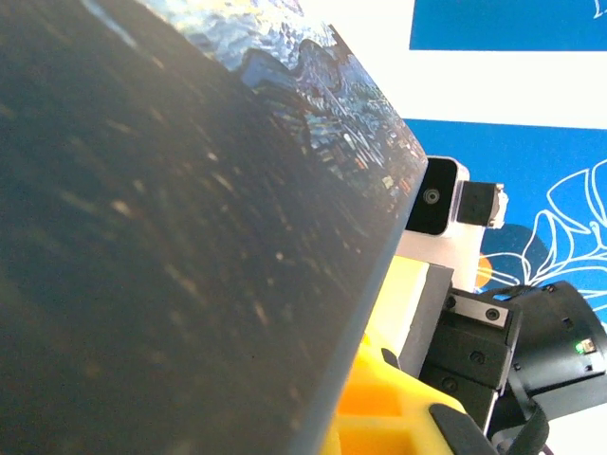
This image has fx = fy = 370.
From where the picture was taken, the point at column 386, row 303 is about 12.7 centimeters away.
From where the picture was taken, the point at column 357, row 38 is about 62.6 centimeters away.
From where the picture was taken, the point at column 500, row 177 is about 57.2 centimeters away.
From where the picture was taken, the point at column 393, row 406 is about 6.7 centimeters away.
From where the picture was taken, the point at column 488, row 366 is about 15.7 centimeters away.
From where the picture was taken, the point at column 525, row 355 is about 21.2 centimeters away.
